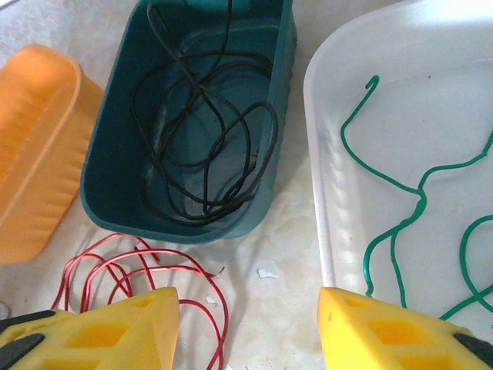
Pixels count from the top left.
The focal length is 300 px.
Is the white tray @ x=339, y=177 less than 30 cm away from the gripper tips or not? -> yes
How much lateral travel brings the tool tip in line with the teal bin @ x=108, y=177? Use a full sentence. -> In the left-right direction, the teal bin @ x=108, y=177 is displaced from the claw by 12.2 cm to the left.
Need depth of the teal bin @ x=108, y=177 from the camera. Use a full sentence. -> The distance from the camera to the teal bin @ x=108, y=177 comes out to 26.8 cm.
